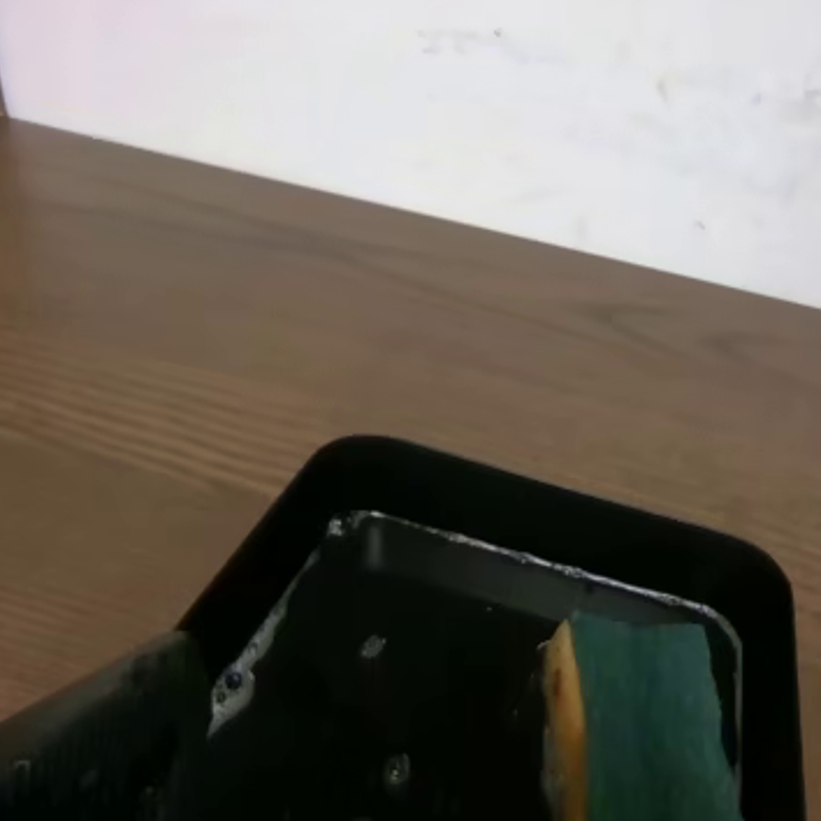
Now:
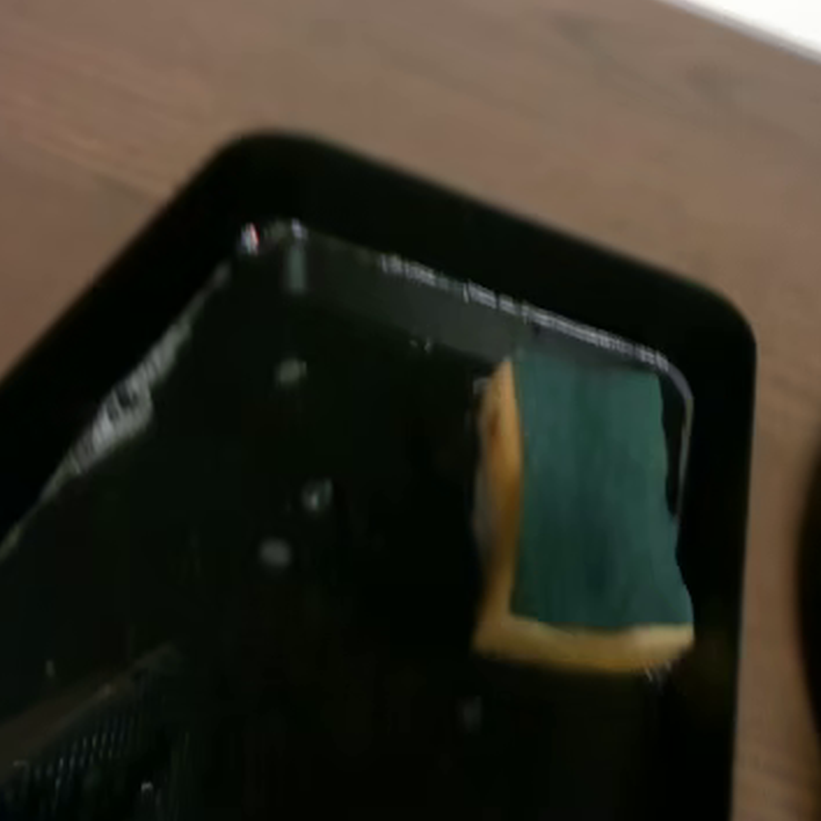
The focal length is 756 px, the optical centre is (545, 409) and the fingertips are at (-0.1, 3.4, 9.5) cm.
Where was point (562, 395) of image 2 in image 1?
[617, 653]
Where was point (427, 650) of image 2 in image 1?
out of view
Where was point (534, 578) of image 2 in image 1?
out of view
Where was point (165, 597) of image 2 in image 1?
out of view
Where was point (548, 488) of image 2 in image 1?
[611, 747]
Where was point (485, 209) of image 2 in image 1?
[537, 487]
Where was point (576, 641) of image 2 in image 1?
out of view
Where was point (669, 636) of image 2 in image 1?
out of view
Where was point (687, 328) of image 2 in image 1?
[727, 577]
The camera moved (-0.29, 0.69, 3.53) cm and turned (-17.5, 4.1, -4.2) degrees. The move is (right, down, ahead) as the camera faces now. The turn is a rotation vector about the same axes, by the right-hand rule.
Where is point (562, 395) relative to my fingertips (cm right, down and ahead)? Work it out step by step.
Same point in image 1: (617, 653)
Lens distortion: small
Without the rotation = (617, 653) rotated by (17.5, -4.1, 4.2) degrees = (551, 416)
Parallax in y = 416 - 395 = 21 px
Pixels from centre = 416 - 409 = 7 px
Depth = (focal length * move down - pixels from centre * move ahead) / parallax = (756 * 0.69 - 7 * 3.53) / 21 = (521.64 - 24.71) / 21 = 496.93 / 21 = 23.7 cm
Right of the camera = (x - centre x) * depth / focal length = (562 - 545) * 23.7 / 756 = 0.5 cm
Down from the camera = (y - centre y) * depth / focal length = (395 - 409) * 23.7 / 756 = -0.4 cm
From the fingertips = (right, down, depth) - fingertips = (0.5, -0.4, 23.7) - (-0.1, 3.4, 9.5) = (0.6, -3.8, 14.2) cm
Between the fingers? no
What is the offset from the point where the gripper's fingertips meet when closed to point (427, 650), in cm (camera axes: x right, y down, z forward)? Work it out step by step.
Same point in image 1: out of view, so can't triangulate
Depth ~ 20.2 cm
Right of the camera = (x - centre x) * depth / focal length = (427 - 545) * 20.2 / 756 = -3.2 cm
Down from the camera = (y - centre y) * depth / focal length = (650 - 409) * 20.2 / 756 = 6.4 cm
From the fingertips = (right, down, depth) - fingertips = (-3.2, 6.4, 20.2) - (-0.1, 3.4, 9.5) = (-3.1, 3.0, 10.7) cm
Between the fingers? no
